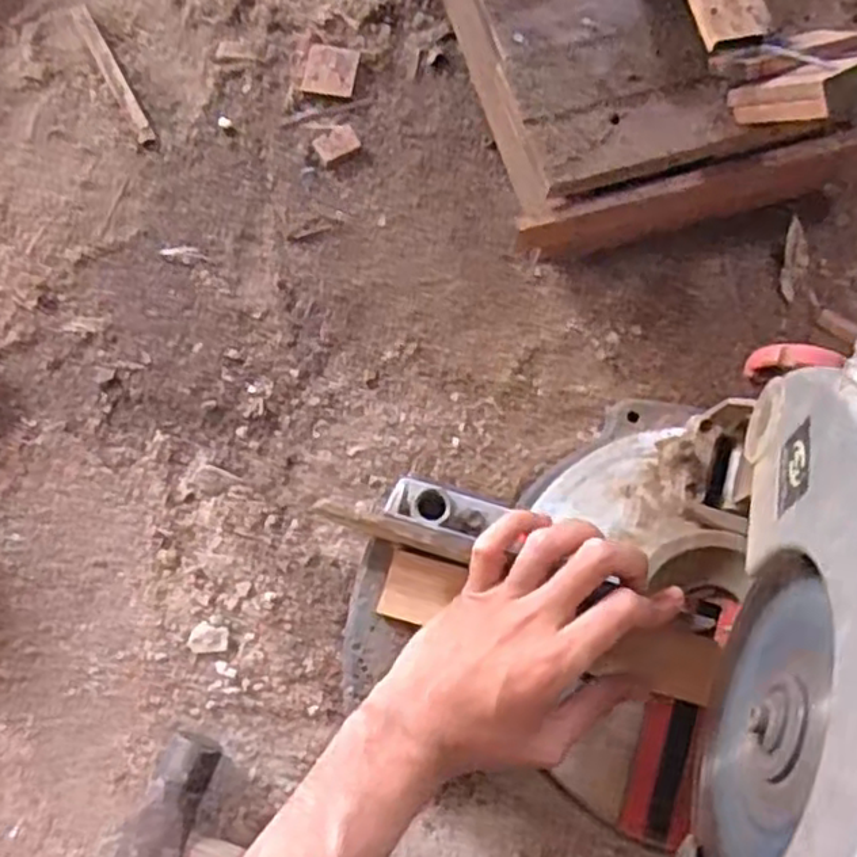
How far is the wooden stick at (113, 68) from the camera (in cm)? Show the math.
Endpoints: (75, 6), (152, 146)
Actual size ≈ 11.1 cm
Size in the image = √((152 - 75)² + (146 - 6)²) = 160 px
Focal length ≈ 860 px
Depth = focal length · actual size / size in the image = 860 · 11.1 / 160 = 59.7 cm
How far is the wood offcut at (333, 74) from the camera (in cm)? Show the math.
Endpoints: (303, 66), (356, 76)
Actual size ≈ 3.8 cm
Size in the image = √((356 - 303)² + (76 - 66)²) = 54 px
Depth = focal length · actual size / size in the image = 860 · 3.8 / 54 = 60.5 cm
